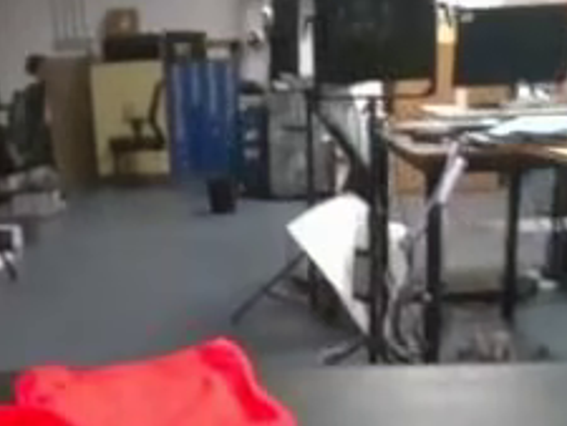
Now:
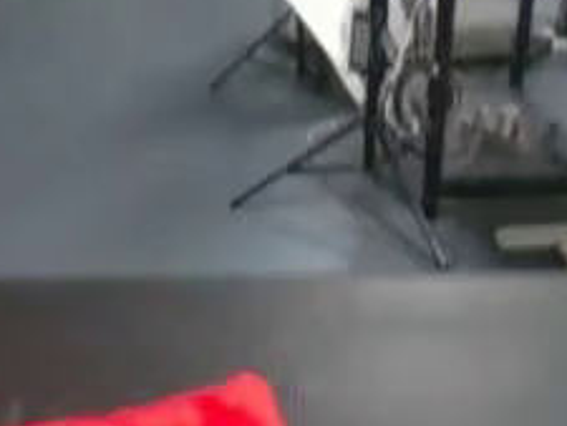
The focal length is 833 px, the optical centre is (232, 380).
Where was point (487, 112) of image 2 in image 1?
[481, 338]
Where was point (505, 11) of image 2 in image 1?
[494, 257]
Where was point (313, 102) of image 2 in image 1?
[323, 331]
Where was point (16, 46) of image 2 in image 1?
[58, 284]
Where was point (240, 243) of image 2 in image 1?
out of view
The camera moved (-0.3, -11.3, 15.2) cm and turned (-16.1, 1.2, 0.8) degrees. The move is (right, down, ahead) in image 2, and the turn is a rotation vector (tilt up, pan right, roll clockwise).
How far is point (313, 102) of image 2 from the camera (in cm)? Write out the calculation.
Match in image 1: (323, 331)
Lens distortion: small
Corrected for the turn = (323, 331) rotated by (16.1, -1.2, -0.8) degrees = (308, 85)
Parallax in y = 85 − 102 = -17 px
Pixels from centre = 85 − 380 = -295 px
Depth = (focal length × move down − pixels from centre × move ahead) / parallax = (833 × (-11.3) − (-295) × 15.2) / (-17) = (-9412.9 − (-4484)) / (-17) = -4928.9 / (-17) = 289.9 cm
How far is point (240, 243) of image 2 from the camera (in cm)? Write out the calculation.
Match in image 1: out of view, so can't triangulate
Depth ≈ 207.1 cm
